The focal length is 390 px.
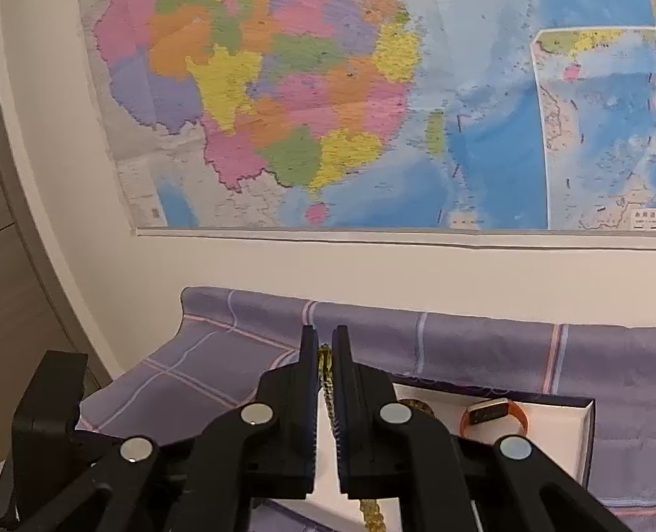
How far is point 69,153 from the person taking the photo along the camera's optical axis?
2.793 ft

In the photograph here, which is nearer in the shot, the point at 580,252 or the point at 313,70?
the point at 580,252

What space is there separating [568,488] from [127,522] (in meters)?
0.08

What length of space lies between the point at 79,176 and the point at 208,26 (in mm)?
678

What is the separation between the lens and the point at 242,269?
0.64m

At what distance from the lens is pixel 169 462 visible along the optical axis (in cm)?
7.0

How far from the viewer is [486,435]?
0.33 m

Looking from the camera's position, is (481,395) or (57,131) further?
(57,131)

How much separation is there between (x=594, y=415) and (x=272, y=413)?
1.106ft

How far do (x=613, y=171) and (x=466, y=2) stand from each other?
208 millimetres

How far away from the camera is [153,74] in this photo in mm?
537

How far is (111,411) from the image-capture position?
0.48 m

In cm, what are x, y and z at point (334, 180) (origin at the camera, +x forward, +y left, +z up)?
(45.4, -0.8, 10.2)

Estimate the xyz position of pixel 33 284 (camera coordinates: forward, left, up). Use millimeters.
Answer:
(1193, 1144, -93)

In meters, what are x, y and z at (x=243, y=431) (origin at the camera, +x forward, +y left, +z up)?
(0.074, 0.017, -0.034)

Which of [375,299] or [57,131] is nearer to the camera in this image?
[375,299]

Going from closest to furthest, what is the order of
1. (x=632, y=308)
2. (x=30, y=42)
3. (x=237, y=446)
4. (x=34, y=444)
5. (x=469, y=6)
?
(x=237, y=446) → (x=34, y=444) → (x=469, y=6) → (x=632, y=308) → (x=30, y=42)

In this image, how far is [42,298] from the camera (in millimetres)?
1226

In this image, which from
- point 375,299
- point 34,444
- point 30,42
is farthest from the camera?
point 30,42

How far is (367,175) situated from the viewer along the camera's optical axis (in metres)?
0.43

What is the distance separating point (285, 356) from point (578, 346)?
0.37 meters

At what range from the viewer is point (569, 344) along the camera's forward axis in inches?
14.22

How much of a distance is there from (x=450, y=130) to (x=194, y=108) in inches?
14.85
